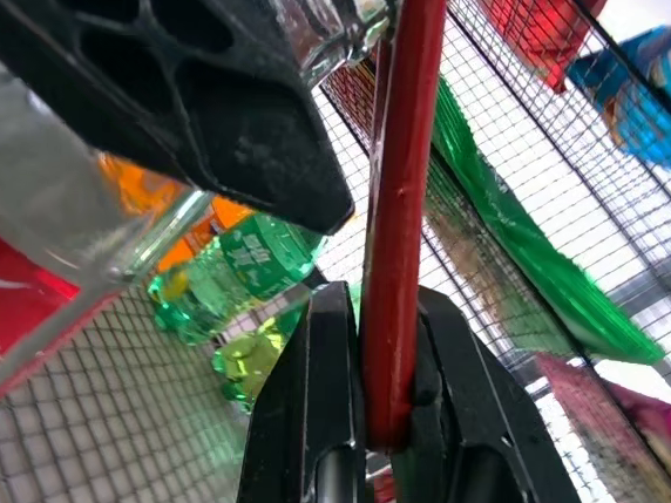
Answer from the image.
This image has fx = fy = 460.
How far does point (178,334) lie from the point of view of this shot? 32.4cm
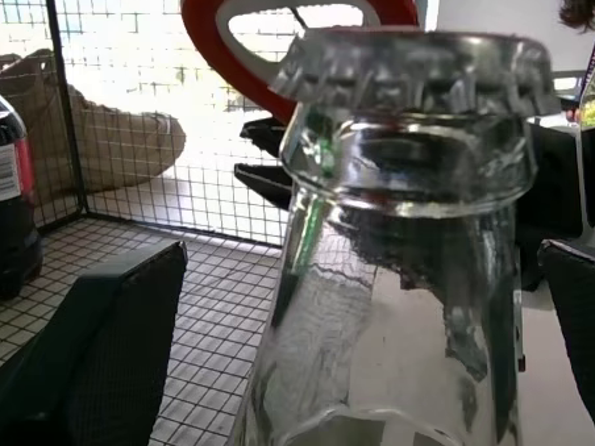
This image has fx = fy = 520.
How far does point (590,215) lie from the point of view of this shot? 13.2cm
